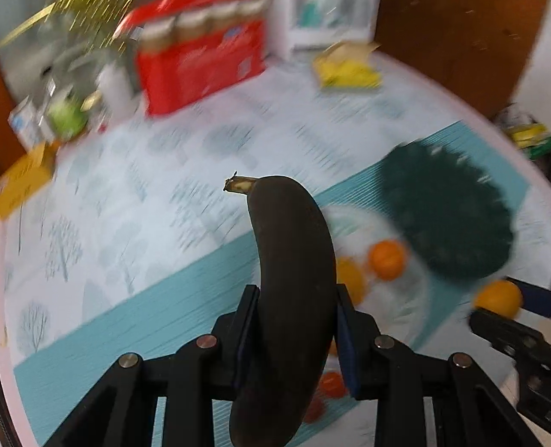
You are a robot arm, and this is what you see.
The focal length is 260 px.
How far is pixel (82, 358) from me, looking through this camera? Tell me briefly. 8 inches from the camera.
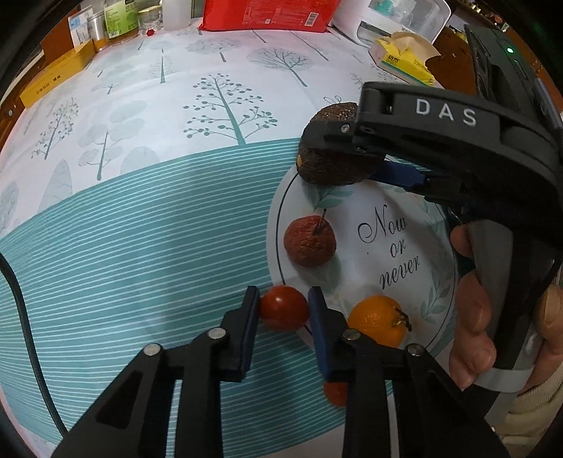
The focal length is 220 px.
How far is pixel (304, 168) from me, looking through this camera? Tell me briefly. 6 inches from the camera.
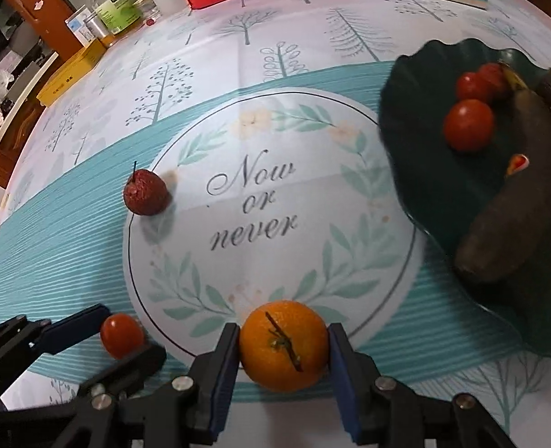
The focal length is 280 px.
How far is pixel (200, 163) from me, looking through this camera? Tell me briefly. 7 inches from the camera.
